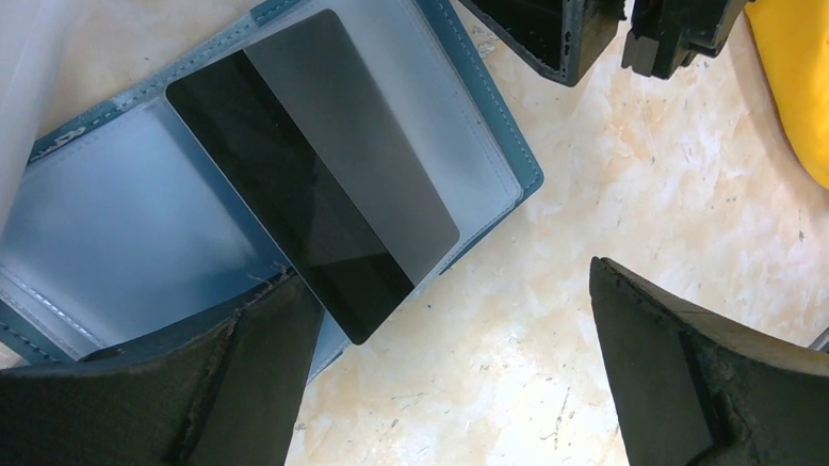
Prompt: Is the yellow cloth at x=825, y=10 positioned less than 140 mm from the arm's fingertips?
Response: no

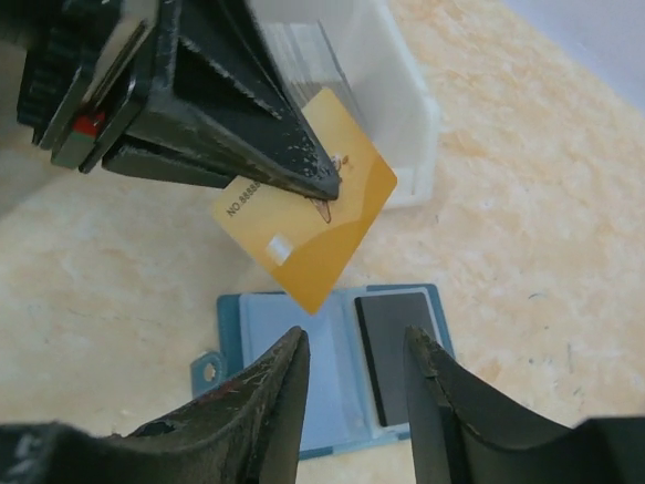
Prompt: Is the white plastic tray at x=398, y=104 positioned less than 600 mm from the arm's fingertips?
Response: yes

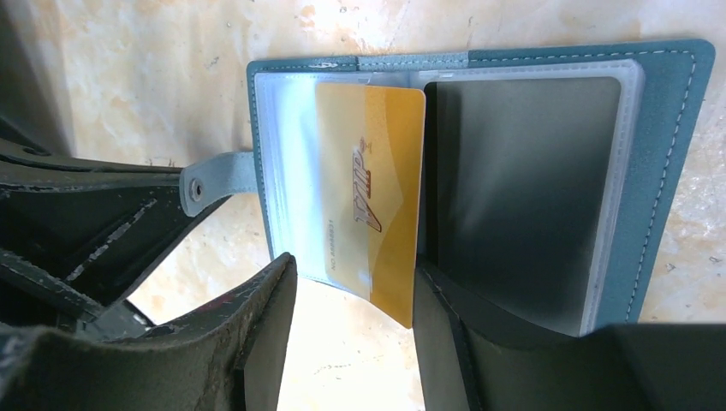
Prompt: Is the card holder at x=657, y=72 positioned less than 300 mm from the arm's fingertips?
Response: yes

